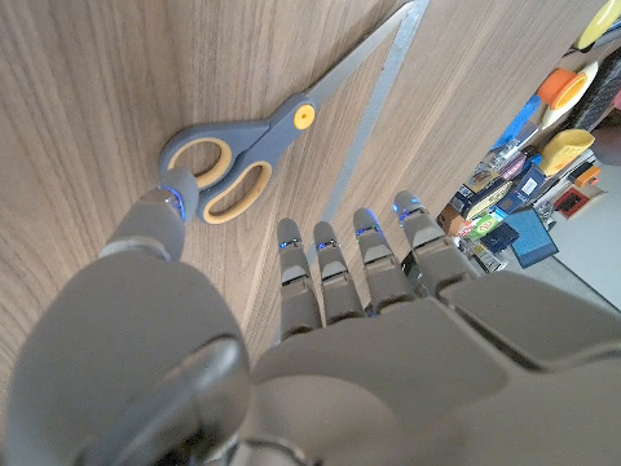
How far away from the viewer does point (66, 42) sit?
12.0 centimetres

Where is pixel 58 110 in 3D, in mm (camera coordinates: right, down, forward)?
(-129, -58, 133)

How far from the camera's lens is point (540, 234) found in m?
1.385

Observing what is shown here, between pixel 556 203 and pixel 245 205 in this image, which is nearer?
pixel 245 205

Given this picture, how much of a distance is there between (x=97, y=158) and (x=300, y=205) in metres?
0.181

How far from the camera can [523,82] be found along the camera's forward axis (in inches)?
14.50

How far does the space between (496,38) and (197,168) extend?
11.18 inches

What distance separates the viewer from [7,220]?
0.148 metres

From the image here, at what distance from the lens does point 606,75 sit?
0.678m

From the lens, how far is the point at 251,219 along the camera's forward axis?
0.269 m

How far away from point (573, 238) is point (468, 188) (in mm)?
1750

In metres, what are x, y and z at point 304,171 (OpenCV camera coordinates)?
(-0.007, -0.051, 0.264)

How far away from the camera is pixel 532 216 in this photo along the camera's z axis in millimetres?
1440

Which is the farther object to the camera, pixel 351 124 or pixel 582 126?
pixel 582 126

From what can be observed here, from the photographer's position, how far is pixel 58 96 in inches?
5.09

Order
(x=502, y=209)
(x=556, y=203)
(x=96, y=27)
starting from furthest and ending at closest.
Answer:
(x=556, y=203) > (x=502, y=209) > (x=96, y=27)

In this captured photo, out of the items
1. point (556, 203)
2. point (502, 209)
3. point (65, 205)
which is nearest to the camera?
point (65, 205)

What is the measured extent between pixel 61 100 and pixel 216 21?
0.087m

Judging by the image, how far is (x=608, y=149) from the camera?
1.107m

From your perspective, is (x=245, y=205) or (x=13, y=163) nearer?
(x=13, y=163)

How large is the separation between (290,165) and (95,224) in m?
0.156

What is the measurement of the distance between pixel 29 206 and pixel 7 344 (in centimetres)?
14.1

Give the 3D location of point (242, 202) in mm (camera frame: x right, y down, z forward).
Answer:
(-59, -23, 238)
